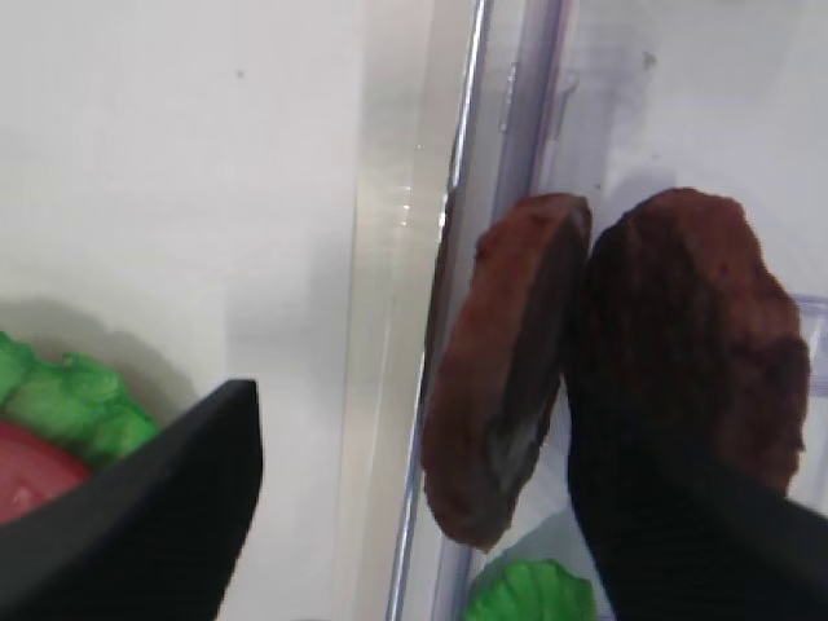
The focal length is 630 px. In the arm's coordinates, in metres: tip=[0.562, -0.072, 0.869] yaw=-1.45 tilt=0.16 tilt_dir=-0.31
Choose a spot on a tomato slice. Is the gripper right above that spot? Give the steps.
Tomato slice: at (39, 472)
Where the gripper would land: (414, 411)
Offset right in the picture ≈ -0.098 m
Offset up in the picture ≈ -0.034 m
Picture right, in the arm's axes = (cos(yaw), sin(yaw)) = (cos(-1.45), sin(-1.45)) = (0.121, -0.993)
Picture up, in the arm's axes = (-sin(yaw), cos(yaw)) = (0.993, 0.121)
Move = offset right * picture right + offset up * picture up = -0.098 * (0.121, -0.993) + (-0.034) * (0.993, 0.121) = (-0.046, 0.093) m
Goal = tip + move = (0.562, -0.072) + (-0.046, 0.093) = (0.516, 0.021) m
Length of the move = sqrt((-0.046)^2 + 0.093^2) = 0.104 m
Lined up (within 0.02 m)? 0.104 >= 0.02, so no
